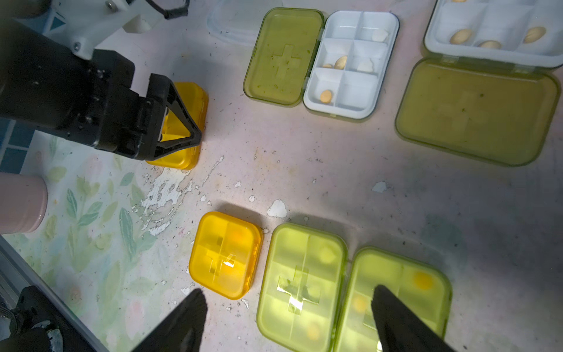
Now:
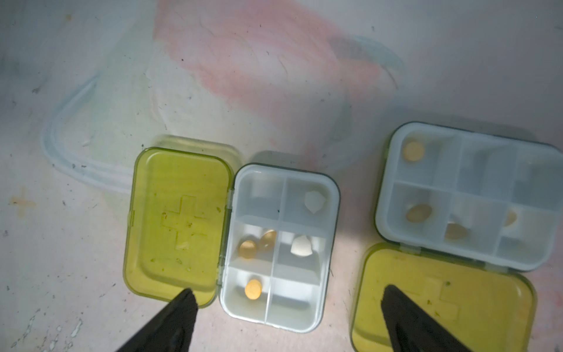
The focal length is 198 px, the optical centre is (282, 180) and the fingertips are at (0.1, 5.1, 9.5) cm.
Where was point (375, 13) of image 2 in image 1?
out of view
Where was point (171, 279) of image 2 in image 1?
[269, 98]
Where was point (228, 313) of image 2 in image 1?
[308, 106]
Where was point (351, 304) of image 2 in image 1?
[397, 110]
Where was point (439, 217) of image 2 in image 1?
[476, 35]
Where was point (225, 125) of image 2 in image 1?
out of view
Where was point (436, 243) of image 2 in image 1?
[473, 51]
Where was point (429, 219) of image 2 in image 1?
[468, 40]
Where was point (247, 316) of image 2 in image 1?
[320, 107]
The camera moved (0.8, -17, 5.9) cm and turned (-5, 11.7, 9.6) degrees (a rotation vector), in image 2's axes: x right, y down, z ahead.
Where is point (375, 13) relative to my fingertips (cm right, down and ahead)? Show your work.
In image 1: out of view, so can't triangulate
Depth ≈ 13.4 cm
Right of the camera ≈ 6.3 cm
Down from the camera ≈ -10.6 cm
Offset = (right, down, depth) - fingertips = (6.3, -10.6, 13.4) - (0.1, 5.1, 9.5) = (6.2, -15.7, 3.9) cm
Would the fingertips close on that exact spot? no
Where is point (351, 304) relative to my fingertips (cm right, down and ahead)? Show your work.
In image 1: (397, 110)
Lens distortion: small
Without the rotation = (397, 110) rotated by (5, -11.7, -9.6) degrees = (338, 83)
Parallax in y = 83 - 304 = -221 px
Pixels from centre = 83 - 180 = -97 px
Depth = (focal length · move down - pixels from centre · move ahead) / parallax = (198 · (-17) - (-97) · 5.9) / (-221) = (-3366 - (-572.3)) / (-221) = -2793.7 / (-221) = 12.6 cm
Right of the camera ≈ 4.4 cm
Down from the camera ≈ 7.3 cm
Offset = (right, down, depth) - fingertips = (4.4, 7.3, 12.6) - (0.1, 5.1, 9.5) = (4.3, 2.2, 3.1) cm
Would the fingertips close on that exact spot? no
